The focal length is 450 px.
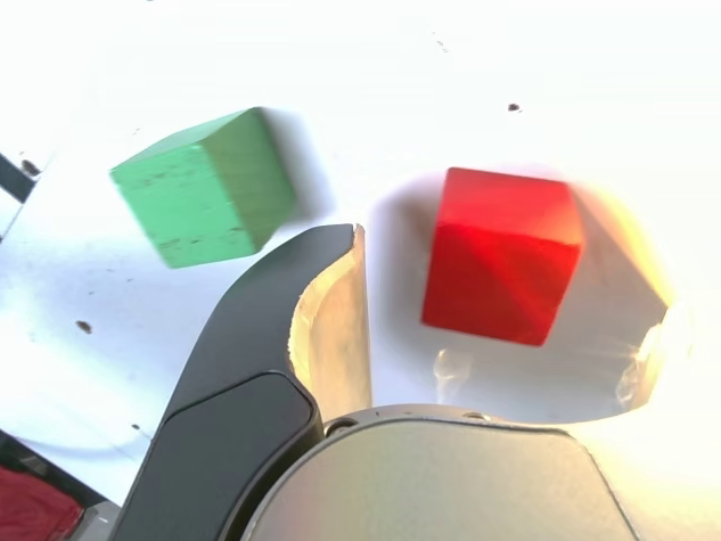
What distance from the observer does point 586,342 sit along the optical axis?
0.606 ft

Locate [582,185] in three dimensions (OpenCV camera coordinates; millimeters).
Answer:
(74, -29, 148)

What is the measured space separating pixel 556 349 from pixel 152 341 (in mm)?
217

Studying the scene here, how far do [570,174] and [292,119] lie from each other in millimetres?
97

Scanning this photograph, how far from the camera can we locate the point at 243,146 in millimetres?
147

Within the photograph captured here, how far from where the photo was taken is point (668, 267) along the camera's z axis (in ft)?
0.52

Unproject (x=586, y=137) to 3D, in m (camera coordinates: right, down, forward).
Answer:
(0.071, -0.042, 0.139)

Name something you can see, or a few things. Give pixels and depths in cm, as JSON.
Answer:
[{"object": "red cube", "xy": [499, 259], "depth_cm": 12.2}, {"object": "green cube", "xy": [209, 193], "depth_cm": 13.7}]

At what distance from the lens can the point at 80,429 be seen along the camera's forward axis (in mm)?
351

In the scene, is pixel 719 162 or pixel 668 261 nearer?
pixel 719 162

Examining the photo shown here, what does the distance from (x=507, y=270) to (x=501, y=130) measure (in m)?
0.05

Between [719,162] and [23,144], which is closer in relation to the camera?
[719,162]

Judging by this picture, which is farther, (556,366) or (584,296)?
(556,366)

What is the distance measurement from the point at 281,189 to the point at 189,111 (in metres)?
0.05

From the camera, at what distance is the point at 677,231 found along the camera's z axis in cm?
14.9

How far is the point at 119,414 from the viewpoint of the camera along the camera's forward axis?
0.32 metres

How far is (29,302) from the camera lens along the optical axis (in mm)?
266

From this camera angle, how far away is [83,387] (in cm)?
31.0
